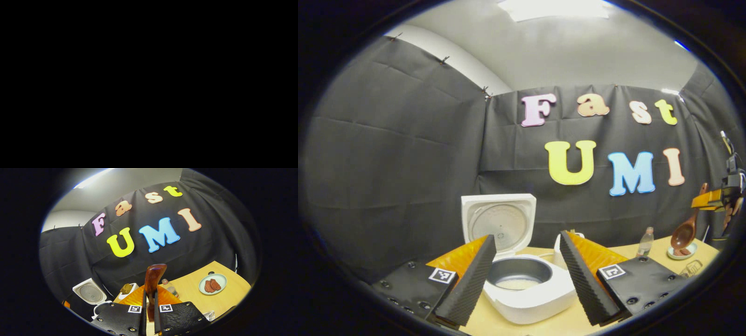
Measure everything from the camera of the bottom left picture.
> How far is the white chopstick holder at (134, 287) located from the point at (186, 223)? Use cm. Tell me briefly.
Best guess: 80.7 centimetres.
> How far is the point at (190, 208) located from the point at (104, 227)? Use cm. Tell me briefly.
Best guess: 105.7 centimetres.
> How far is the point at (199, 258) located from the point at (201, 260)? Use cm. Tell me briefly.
Best guess: 3.1 centimetres.
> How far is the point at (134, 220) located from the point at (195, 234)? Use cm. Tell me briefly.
Best guess: 65.0 centimetres.
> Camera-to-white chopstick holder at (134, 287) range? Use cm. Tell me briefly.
About 54.1 centimetres.
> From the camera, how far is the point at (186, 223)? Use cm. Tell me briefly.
I'd estimate 62.4 centimetres.
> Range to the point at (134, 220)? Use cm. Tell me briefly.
Around 72.3 centimetres.
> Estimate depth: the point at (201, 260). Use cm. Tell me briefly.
64.1 centimetres from the camera.
